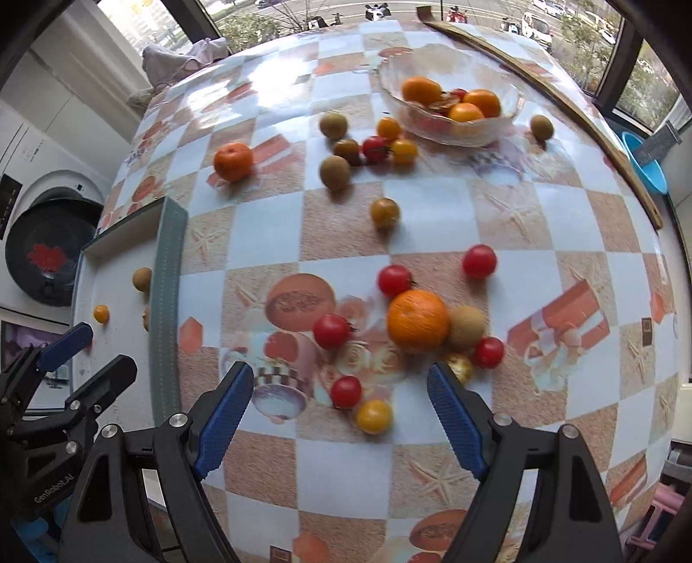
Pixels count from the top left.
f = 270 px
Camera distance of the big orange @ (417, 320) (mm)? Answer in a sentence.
The image puts the big orange @ (417, 320) at a depth of 135 mm.
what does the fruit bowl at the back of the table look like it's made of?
It looks like clear glass or clear plastic.
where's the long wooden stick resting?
on the table, along its right edge
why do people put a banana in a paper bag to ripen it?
The bag traps the ethylene gas the banana gives off, which speeds up ripening.
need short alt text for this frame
Robot grippers over a table of scattered small fruit
